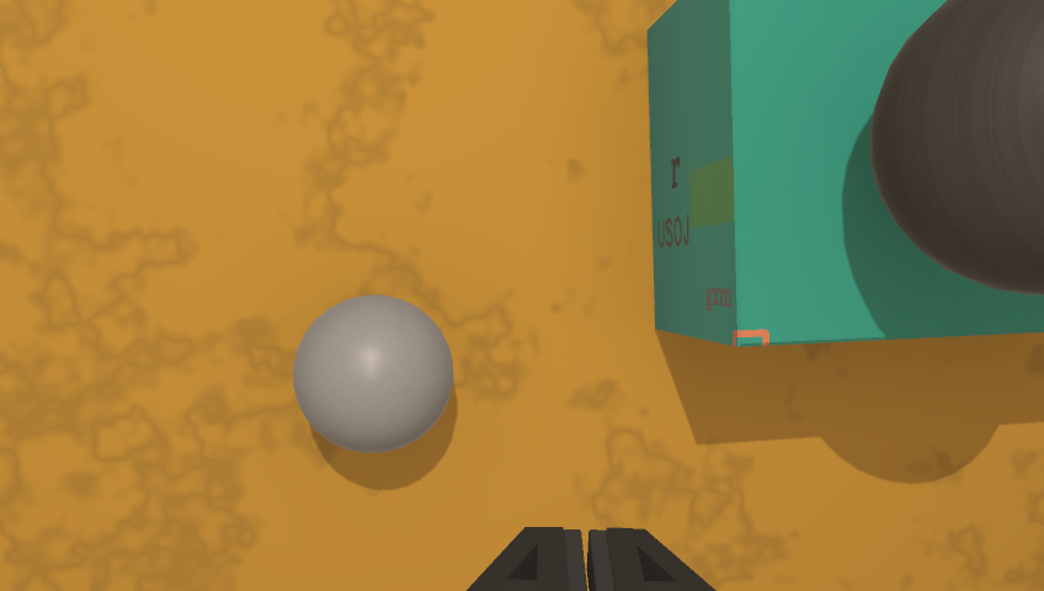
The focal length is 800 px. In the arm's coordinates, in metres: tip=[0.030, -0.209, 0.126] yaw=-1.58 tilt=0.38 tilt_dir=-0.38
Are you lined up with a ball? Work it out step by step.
Ball: pixel (373, 373)
Going straight down, the gripper lands at: (482, 393)
Error right in the picture ≈ -0.031 m
Error up in the picture ≈ 0.011 m
Picture right, in the arm's axes = (cos(yaw), sin(yaw)) = (cos(-1.58), sin(-1.58)) = (-0.009, -1.000)
Picture up, in the arm's axes = (-sin(yaw), cos(yaw)) = (1.000, -0.009)
Move = error right * picture right + error up * picture up = -0.031 * (-0.009, -1.000) + 0.011 * (1.000, -0.009) = (0.011, 0.031) m
New position = tip + move = (0.030, -0.209) + (0.011, 0.031) = (0.041, -0.178) m
Distance to move = sqrt(0.011^2 + 0.031^2) = 0.033 m
Lined up (within 0.02 m)? 0.033 >= 0.02, so no
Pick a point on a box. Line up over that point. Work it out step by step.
Box: pixel (791, 182)
Going straight down, the gripper lands at: (482, 393)
Error right in the picture ≈ 0.065 m
Error up in the picture ≈ 0.059 m
Picture right, in the arm's axes = (cos(yaw), sin(yaw)) = (cos(-1.58), sin(-1.58)) = (-0.009, -1.000)
Picture up, in the arm's axes = (-sin(yaw), cos(yaw)) = (1.000, -0.009)
Move = error right * picture right + error up * picture up = 0.065 * (-0.009, -1.000) + 0.059 * (1.000, -0.009) = (0.058, -0.066) m
New position = tip + move = (0.030, -0.209) + (0.058, -0.066) = (0.088, -0.275) m
Distance to move = sqrt(0.058^2 + (-0.066)^2) = 0.088 m
Lined up before moving (within 0.02 m)? 0.088 >= 0.02, so no
